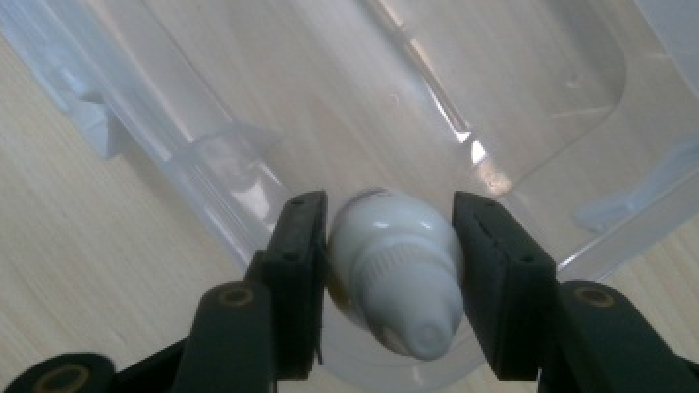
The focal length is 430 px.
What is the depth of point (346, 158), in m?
0.220
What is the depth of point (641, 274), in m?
0.230
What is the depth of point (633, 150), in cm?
22.0
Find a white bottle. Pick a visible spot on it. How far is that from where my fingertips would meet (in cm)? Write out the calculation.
Where the fingertips would meet: pixel (382, 221), depth ≈ 11.2 cm
White bottle: pixel (393, 280), depth ≈ 7.6 cm
Forward = object depth − fingertip depth = 7.6 − 11.2 = -3.6 cm
Right of the fingertips ≈ -0.1 cm
Down from the fingertips ≈ 0.8 cm
Straight-line distance = √(forward² + right² + down²) = √((-3.6)² + (-0.1)² + 0.8²) = 3.7 cm
